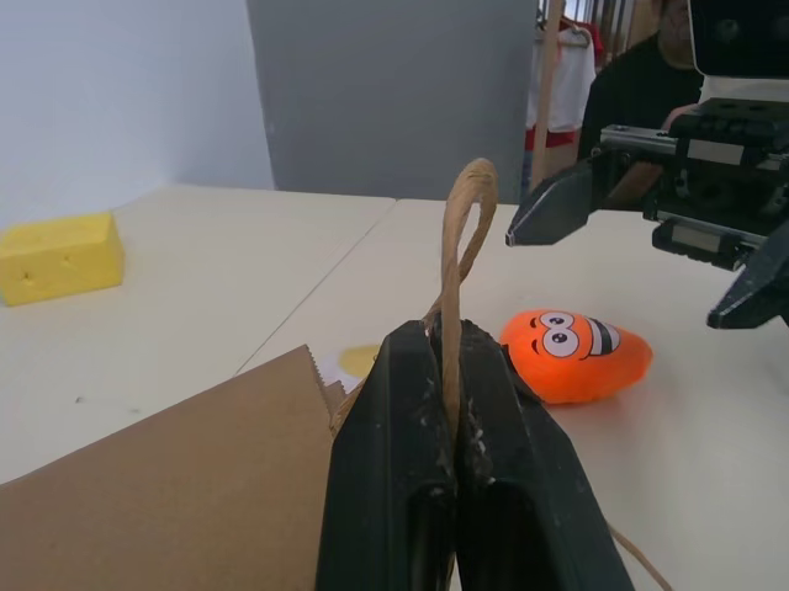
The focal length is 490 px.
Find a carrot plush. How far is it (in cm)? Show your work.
Position in the image: (576, 355)
Endpoints: (575, 314), (575, 403)
Span in pixels = 403 - 314 = 89 px
Actual span: about 5.4 cm
Depth = focal length * actual span / span in pixels = 490 * 5.4 / 89 = 29.7 cm
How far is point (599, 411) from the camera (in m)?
0.303
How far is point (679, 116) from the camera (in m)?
0.178
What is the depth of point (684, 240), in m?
0.182
